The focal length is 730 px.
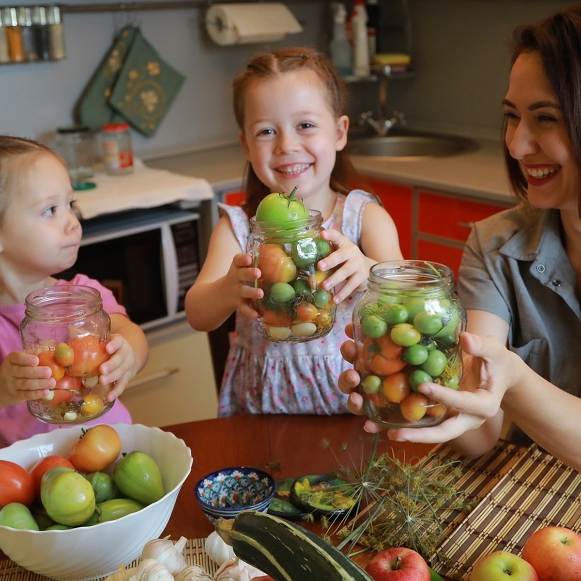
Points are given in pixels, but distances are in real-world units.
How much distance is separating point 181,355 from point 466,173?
1.25 meters

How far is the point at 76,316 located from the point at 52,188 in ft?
1.21

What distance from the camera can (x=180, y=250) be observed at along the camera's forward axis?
2.59 metres

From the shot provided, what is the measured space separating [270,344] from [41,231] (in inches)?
20.8

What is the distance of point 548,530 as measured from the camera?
88 centimetres

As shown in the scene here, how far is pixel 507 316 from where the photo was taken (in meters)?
1.43

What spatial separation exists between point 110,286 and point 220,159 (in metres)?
0.88

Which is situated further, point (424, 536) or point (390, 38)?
point (390, 38)

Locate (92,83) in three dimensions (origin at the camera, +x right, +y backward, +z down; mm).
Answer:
(-786, -2891, -823)

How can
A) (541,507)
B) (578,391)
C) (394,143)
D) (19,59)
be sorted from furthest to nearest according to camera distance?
(394,143) > (19,59) > (578,391) > (541,507)

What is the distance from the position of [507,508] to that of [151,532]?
19.9 inches

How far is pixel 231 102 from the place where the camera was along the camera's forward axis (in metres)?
3.33

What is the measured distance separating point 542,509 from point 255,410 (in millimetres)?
694

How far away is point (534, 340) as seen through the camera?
1426 mm

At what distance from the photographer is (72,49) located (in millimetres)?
2828

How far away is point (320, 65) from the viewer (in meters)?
1.48

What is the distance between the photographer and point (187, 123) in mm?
3225

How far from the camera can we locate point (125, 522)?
897 millimetres

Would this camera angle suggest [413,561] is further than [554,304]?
No

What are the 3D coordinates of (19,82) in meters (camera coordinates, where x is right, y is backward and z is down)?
(-1.02, -2.74, -0.78)

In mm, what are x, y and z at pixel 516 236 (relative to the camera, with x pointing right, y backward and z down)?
(441, -1420, -106)

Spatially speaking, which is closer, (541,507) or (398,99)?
(541,507)

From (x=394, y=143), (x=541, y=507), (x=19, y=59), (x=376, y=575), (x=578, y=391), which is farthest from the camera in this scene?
(x=394, y=143)
